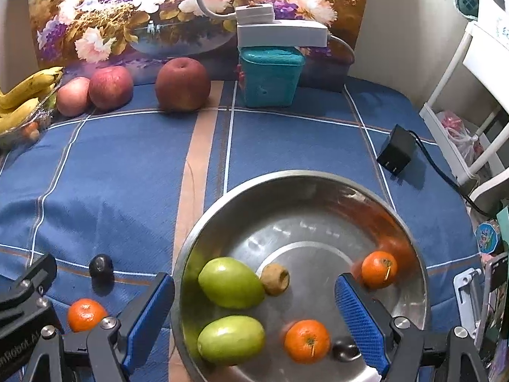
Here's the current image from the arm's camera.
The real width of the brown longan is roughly 2.3 centimeters.
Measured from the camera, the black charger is 25.0 centimeters away.
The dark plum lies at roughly 15.7 centimeters from the camera.
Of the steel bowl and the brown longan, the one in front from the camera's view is the brown longan.
